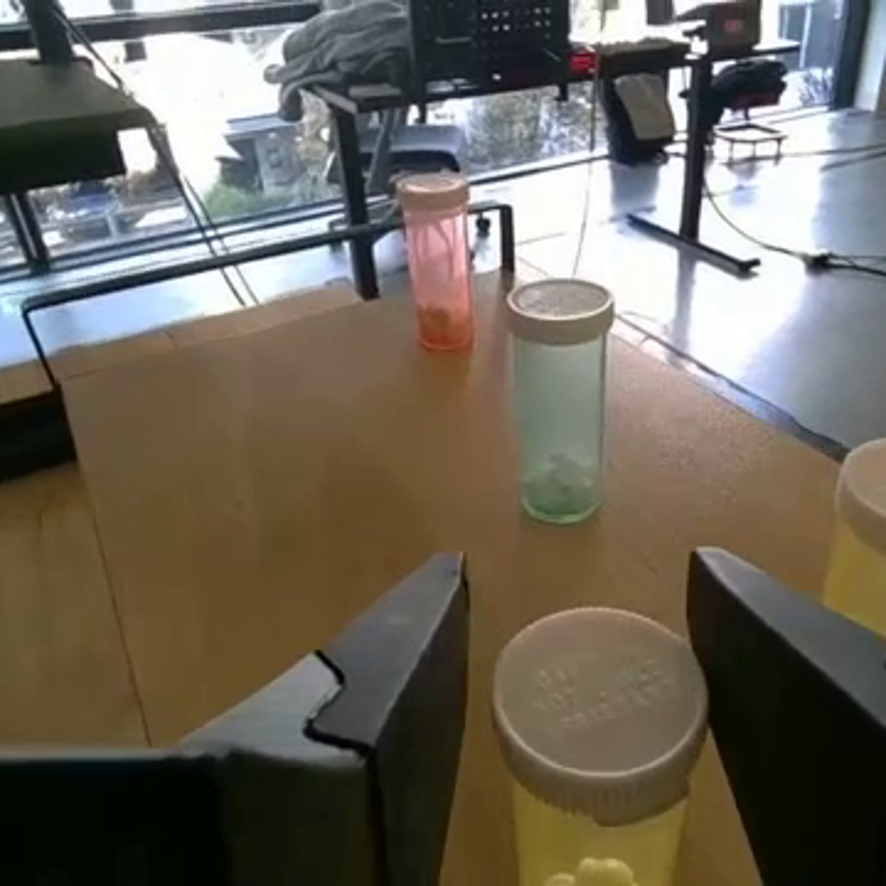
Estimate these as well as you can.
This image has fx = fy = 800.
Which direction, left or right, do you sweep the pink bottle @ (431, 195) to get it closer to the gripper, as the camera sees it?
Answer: Right.
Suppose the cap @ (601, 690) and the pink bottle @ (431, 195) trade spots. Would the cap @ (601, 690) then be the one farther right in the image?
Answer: No.
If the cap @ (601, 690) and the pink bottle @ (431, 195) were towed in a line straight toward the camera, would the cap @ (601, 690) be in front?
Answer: Yes.
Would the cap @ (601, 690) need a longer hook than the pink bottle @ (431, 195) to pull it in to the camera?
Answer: No.
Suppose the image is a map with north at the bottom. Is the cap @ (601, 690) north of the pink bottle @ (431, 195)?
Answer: Yes.
